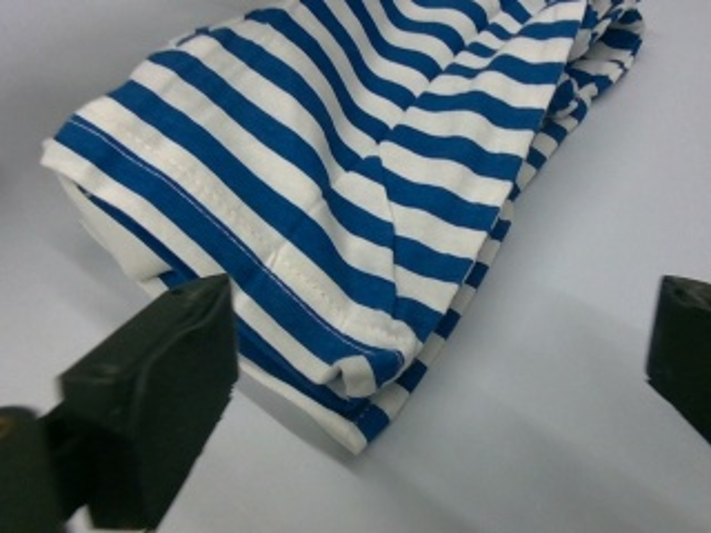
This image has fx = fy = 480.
Estimate the real-world distance between point x=561, y=369 and point x=476, y=38.
Answer: Straight line: 13.6 cm.
How far does point x=667, y=145 sit from point x=349, y=229?
Answer: About 12.2 cm, straight-line.
point x=58, y=101 vs point x=21, y=416, which is further away
Answer: Point x=58, y=101, by depth.
Check: point x=667, y=145 nearer than 27 cm to camera? Return a boolean.
Answer: true
Could you estimate how far point x=561, y=369 is from the camera?
Answer: That's 12.5 cm.
I want to know how far point x=476, y=38 is from the camera.
Answer: 19.0 cm from the camera.
In this image, is point x=349, y=229 over 36 cm away from the camera? Return a boolean.
Answer: false
